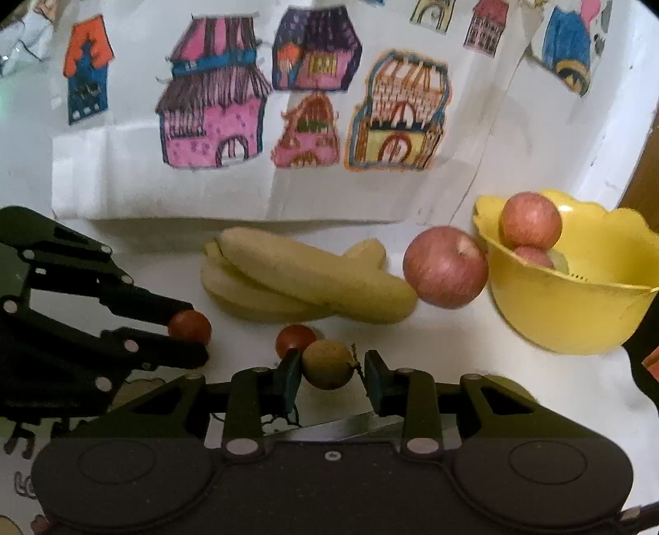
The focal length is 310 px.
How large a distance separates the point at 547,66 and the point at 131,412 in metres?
0.39

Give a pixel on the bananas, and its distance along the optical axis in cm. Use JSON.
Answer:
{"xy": [304, 280], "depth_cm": 16.9}

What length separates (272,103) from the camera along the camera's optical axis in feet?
0.59

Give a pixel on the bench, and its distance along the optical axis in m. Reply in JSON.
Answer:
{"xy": [433, 341], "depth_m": 0.230}

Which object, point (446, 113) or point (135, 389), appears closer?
point (135, 389)

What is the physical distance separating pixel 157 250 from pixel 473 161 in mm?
300

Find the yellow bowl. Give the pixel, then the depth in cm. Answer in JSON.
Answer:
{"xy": [576, 313], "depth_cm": 17.0}

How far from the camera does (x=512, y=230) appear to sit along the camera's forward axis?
25.9 cm

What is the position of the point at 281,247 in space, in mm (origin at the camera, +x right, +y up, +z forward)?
(-29, 22, 173)

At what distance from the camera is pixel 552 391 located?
20.9cm

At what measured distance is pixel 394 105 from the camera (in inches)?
8.00

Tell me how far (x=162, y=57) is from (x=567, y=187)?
1.546 feet

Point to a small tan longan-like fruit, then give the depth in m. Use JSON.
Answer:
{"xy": [326, 365], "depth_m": 0.143}

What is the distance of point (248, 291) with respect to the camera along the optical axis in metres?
0.19

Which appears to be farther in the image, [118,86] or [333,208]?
[333,208]

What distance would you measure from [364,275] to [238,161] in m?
0.12

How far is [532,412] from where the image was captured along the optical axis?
61 millimetres

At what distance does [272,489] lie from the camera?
1.71 inches

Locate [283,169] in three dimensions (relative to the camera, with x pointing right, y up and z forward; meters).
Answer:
(-0.036, 0.085, 0.212)

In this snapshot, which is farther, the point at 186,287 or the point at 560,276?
the point at 186,287

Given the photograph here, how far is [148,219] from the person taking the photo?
0.21m
